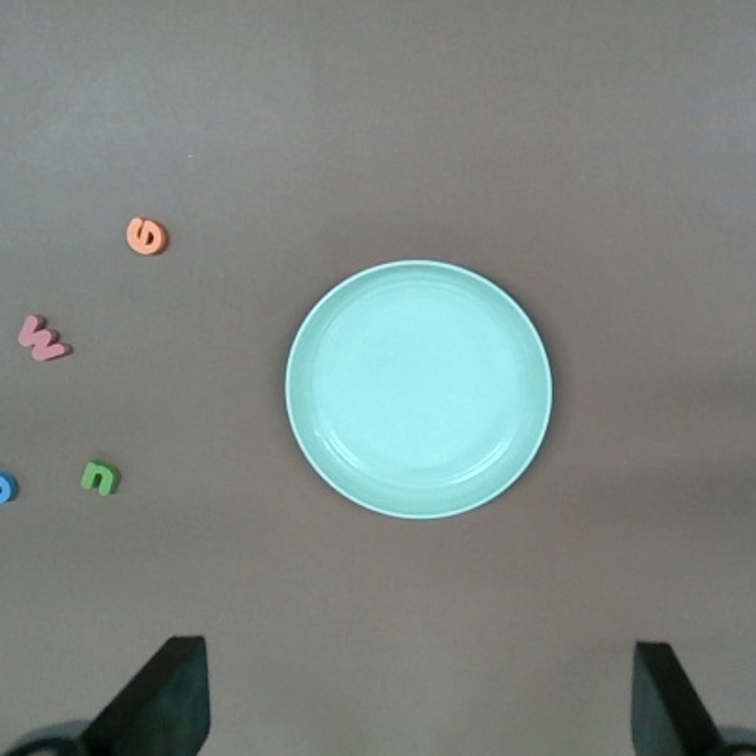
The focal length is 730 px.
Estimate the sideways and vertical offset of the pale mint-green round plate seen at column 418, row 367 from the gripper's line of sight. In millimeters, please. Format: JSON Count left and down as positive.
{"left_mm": 29, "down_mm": -34}
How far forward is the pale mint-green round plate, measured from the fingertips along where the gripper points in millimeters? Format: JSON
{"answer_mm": 401}
